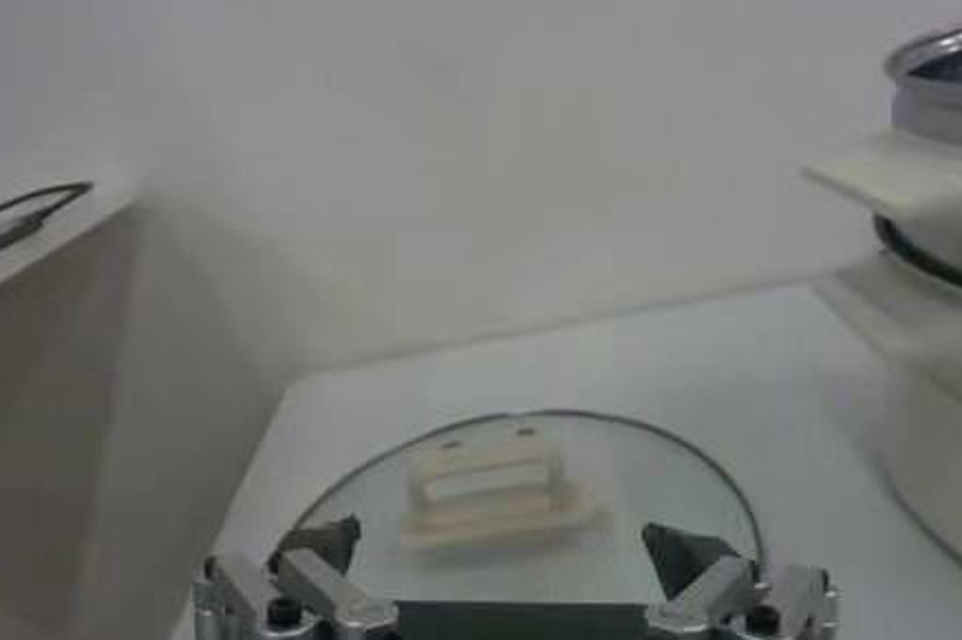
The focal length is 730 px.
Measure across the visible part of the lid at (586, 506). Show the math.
True size ≈ 26.5 cm
Edge pixels: (319, 502), (749, 510)
Apparent size = √((749 - 319)² + (510 - 502)²) = 430 px
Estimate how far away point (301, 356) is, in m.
0.67
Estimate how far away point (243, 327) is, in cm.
65.2
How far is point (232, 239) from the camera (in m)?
0.62
